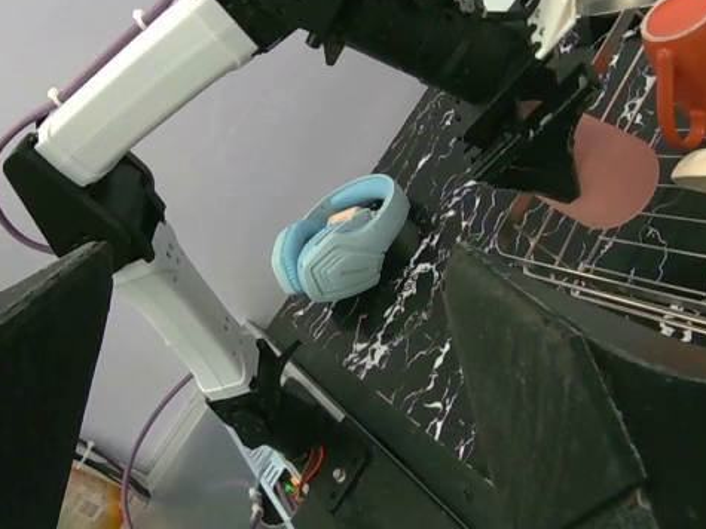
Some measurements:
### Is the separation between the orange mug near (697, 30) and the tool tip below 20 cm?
no

